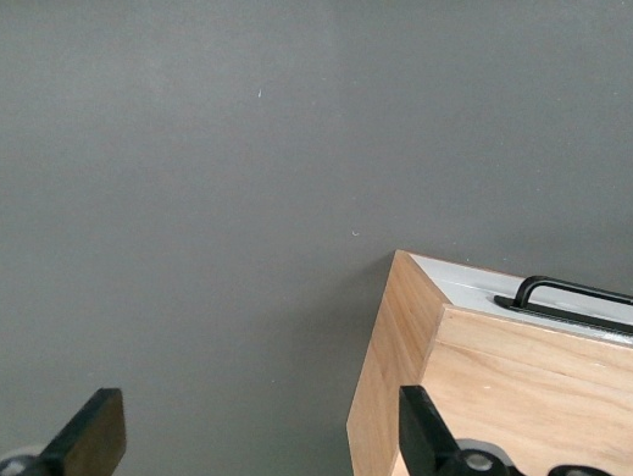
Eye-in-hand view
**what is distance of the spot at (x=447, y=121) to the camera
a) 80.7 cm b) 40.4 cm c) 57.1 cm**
c) 57.1 cm

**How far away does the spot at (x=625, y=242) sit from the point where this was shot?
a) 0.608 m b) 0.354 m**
a) 0.608 m

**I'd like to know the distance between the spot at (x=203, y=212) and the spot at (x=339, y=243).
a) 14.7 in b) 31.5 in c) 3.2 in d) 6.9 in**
d) 6.9 in

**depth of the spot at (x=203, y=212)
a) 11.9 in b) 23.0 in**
b) 23.0 in

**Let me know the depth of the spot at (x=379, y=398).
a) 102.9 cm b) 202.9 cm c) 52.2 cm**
c) 52.2 cm

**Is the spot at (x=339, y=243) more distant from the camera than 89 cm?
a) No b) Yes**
a) No

